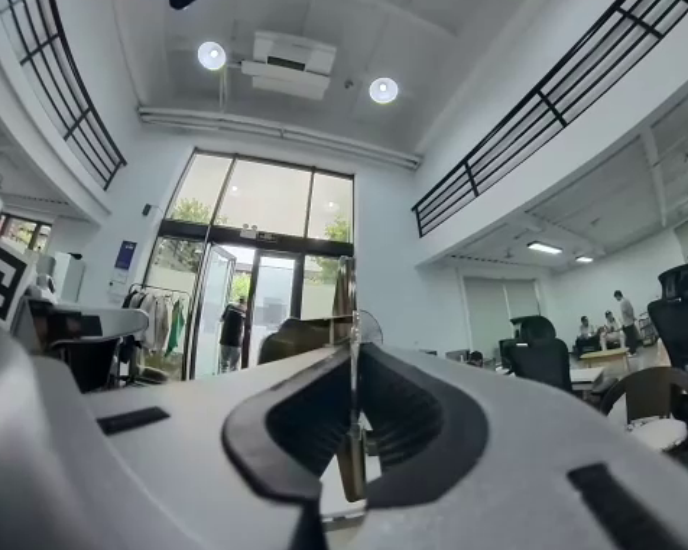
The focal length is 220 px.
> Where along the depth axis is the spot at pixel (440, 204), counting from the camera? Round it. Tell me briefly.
Looks like 3.6 m.
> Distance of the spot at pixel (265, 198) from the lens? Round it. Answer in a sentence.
It's roughly 4.0 m from the lens.
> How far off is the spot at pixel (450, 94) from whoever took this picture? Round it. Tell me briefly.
Roughly 2.9 m.
